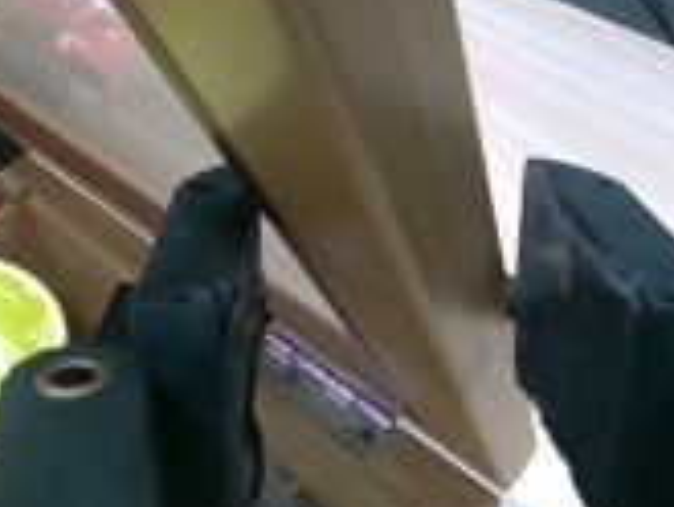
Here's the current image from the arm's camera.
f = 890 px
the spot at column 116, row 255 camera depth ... 9.2 inches
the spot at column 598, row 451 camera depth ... 3.3 inches
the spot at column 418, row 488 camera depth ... 7.6 inches
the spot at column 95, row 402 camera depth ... 2.6 inches
